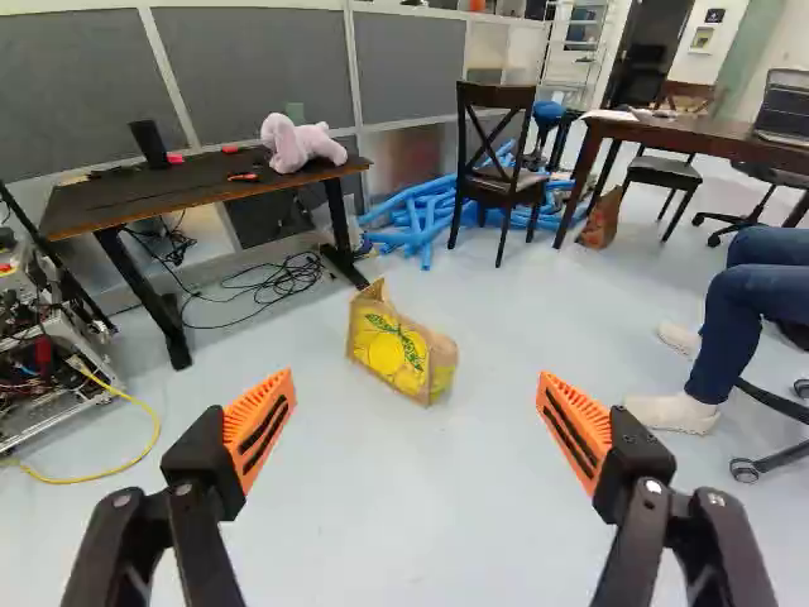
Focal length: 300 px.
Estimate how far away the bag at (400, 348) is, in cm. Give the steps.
True span ≈ 47.0 cm
Edge pixels: (350, 304), (445, 388)
Apparent span = √((445 − 350)² + (388 − 304)²) = 127 px
Distance from the camera = focal length × true span ÷ apparent span = 300 × 47.0 ÷ 127 = 111.0 cm
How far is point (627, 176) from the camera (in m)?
2.00
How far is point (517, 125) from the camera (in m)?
2.54
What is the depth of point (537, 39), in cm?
219.6
